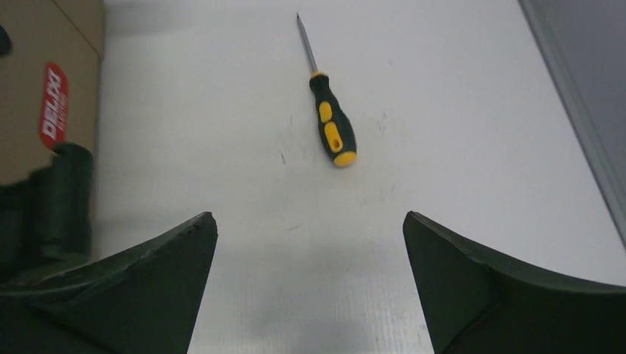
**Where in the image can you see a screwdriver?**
(333, 121)

